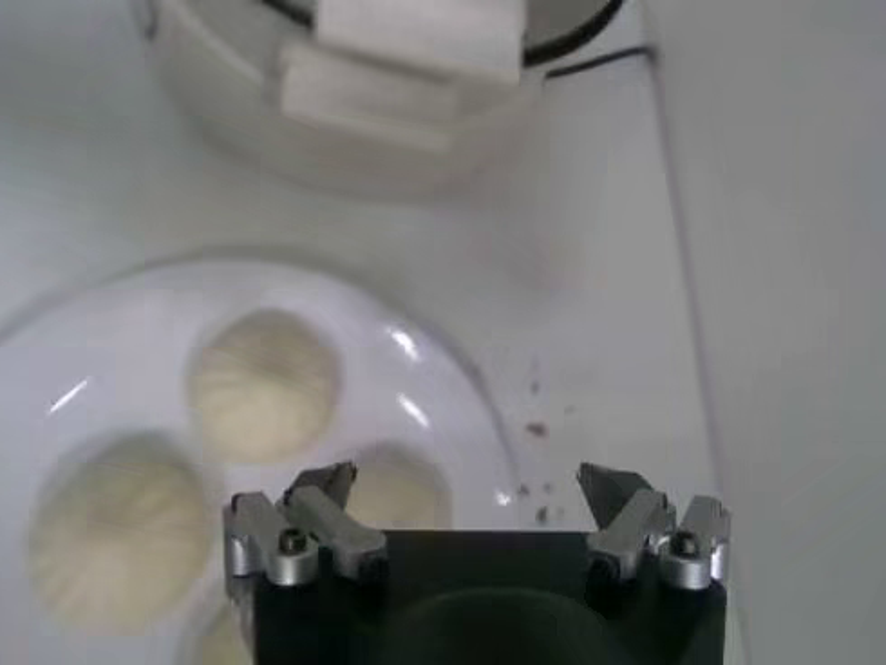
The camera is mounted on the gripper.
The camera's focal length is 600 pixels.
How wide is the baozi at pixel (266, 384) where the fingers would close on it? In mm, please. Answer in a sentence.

The estimated width of the baozi at pixel (266, 384) is 86 mm.

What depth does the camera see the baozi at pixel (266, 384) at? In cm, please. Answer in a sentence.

The baozi at pixel (266, 384) is at a depth of 30.5 cm.

